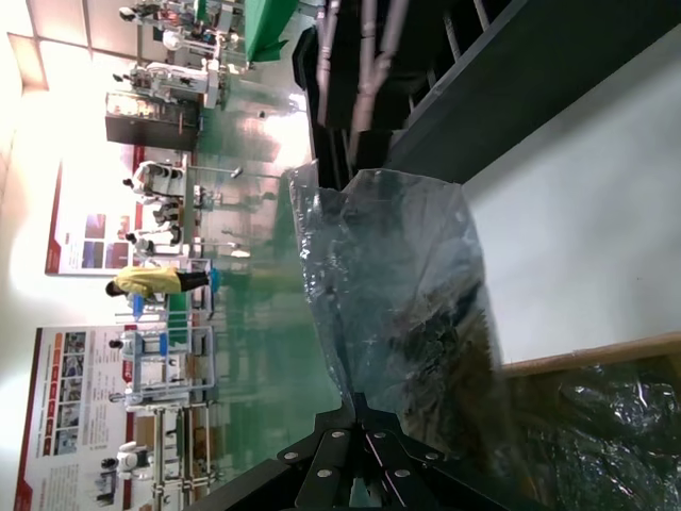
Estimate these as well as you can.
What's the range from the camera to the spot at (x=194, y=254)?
255.6 inches

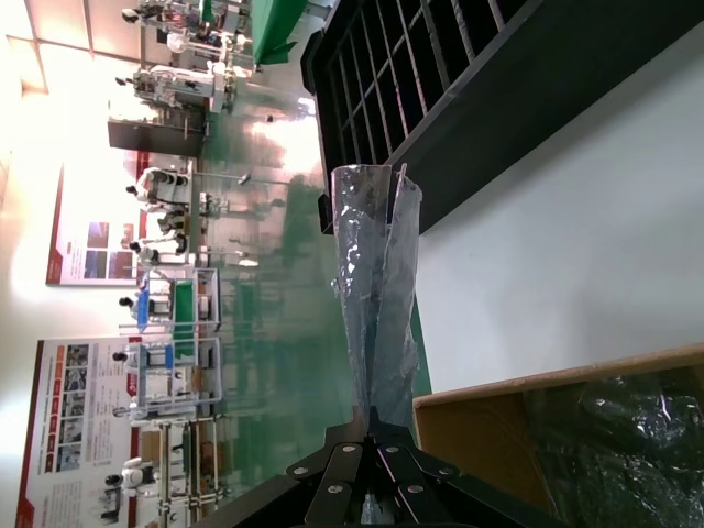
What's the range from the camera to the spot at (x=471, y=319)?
22.3 inches

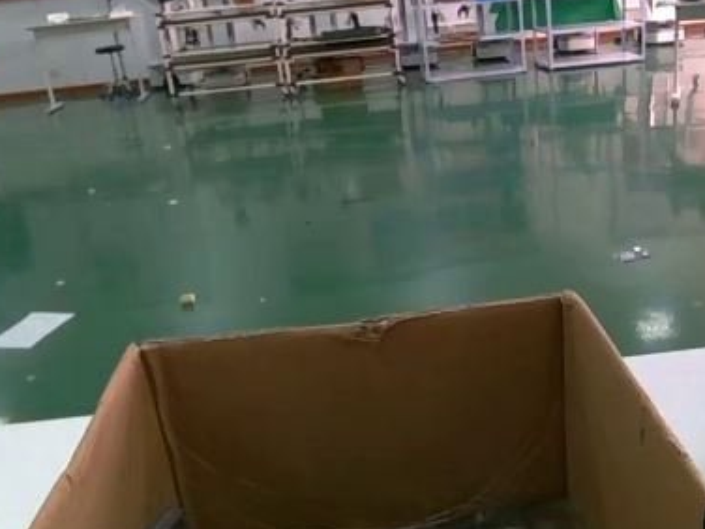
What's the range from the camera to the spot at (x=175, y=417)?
16.6 inches

